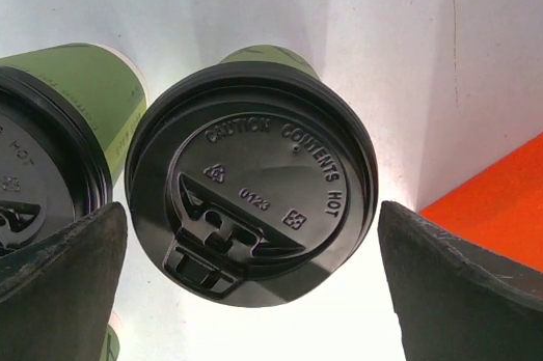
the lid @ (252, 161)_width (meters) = 0.082
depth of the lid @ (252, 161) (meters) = 0.137
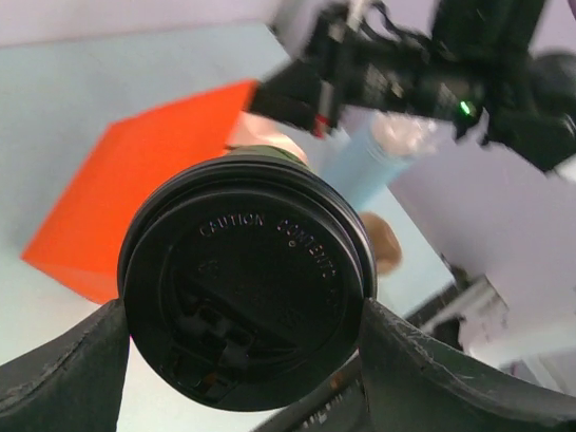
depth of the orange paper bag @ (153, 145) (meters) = 0.516
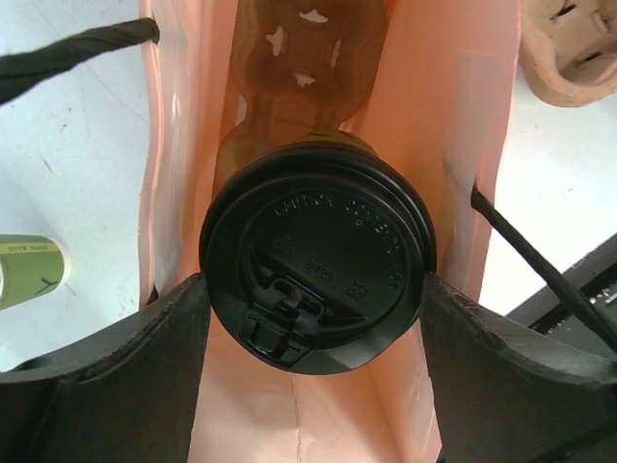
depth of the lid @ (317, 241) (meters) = 0.137
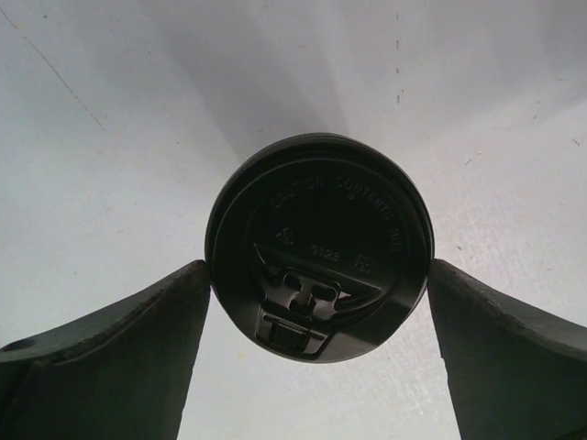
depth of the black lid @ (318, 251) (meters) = 0.140
